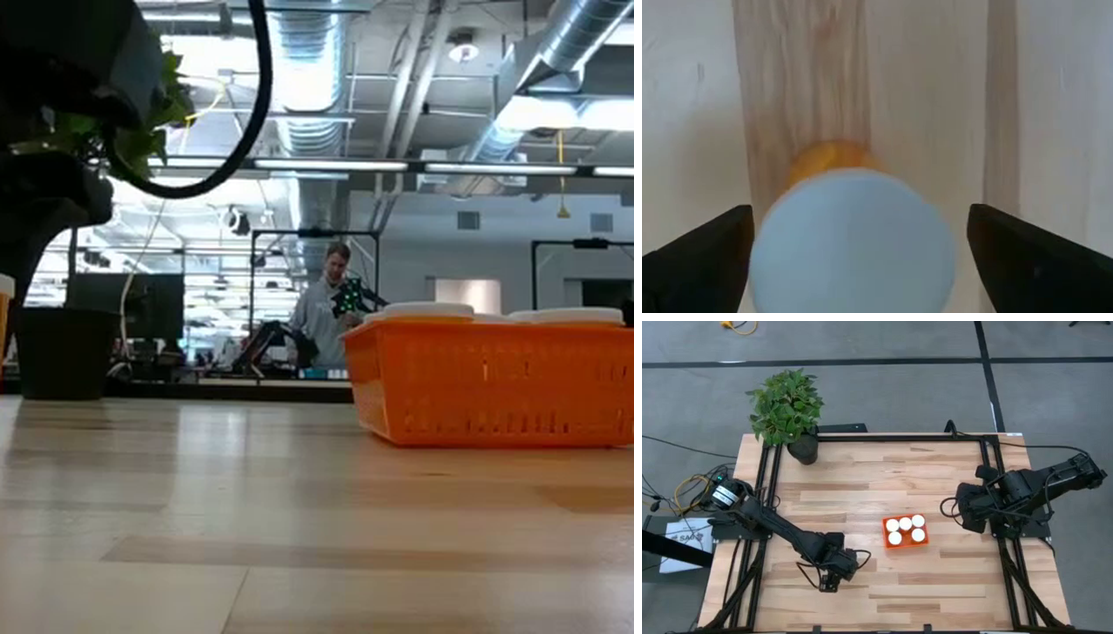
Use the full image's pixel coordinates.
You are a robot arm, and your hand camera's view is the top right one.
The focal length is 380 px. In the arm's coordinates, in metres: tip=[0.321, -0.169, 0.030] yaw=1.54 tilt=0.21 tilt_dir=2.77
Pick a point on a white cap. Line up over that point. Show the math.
White cap: at (854, 264)
Going straight down, the gripper lands at: (865, 222)
Error right in the picture ≈ -0.007 m
Error up in the picture ≈ 0.000 m
Picture right, in the arm's axes = (cos(yaw), sin(yaw)) = (cos(1.54), sin(1.54)) = (0.031, 1.000)
Picture up, in the arm's axes = (-sin(yaw), cos(yaw)) = (-1.000, 0.031)
Move = error right × picture right + error up × picture up = -0.007 × (0.031, 1.000) + 0.000 × (-1.000, 0.031) = (0.000, -0.007) m
Target = tip + move = (0.321, -0.169) + (0.000, -0.007) = (0.321, -0.176) m
Length of the move = √(0.000² + (-0.007)²) = 0.007 m
Lined up already (within 0.02 m)? 0.007 < 0.02, so yes
